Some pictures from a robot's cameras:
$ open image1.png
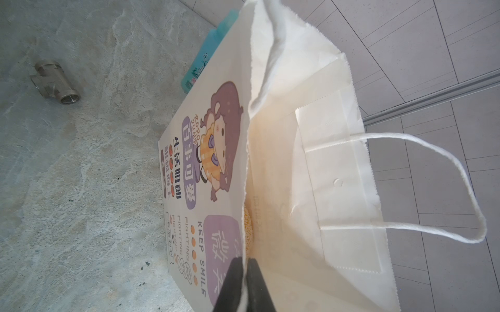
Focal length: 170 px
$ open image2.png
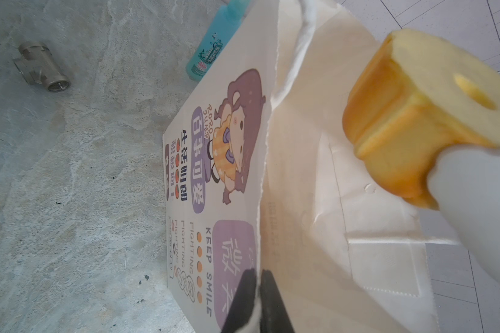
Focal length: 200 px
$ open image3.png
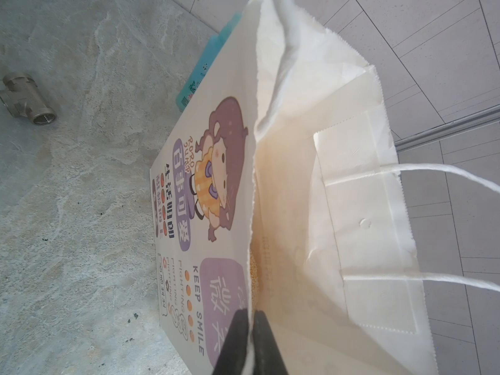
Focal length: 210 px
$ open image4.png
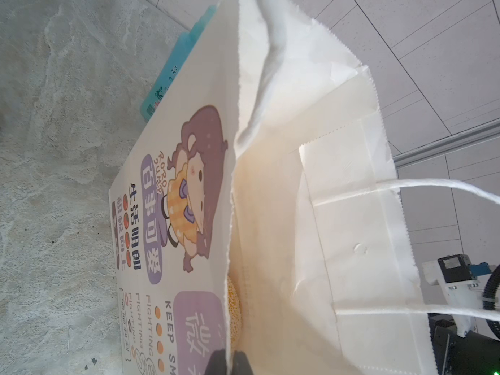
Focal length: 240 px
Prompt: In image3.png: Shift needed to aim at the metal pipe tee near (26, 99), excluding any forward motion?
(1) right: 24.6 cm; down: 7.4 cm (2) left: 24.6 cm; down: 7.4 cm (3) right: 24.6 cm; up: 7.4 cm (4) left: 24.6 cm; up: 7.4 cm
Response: 4

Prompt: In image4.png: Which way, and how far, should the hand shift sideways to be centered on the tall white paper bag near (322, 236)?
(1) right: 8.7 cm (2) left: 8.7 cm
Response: 1

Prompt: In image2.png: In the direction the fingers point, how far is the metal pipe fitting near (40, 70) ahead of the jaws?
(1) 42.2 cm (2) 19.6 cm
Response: 2

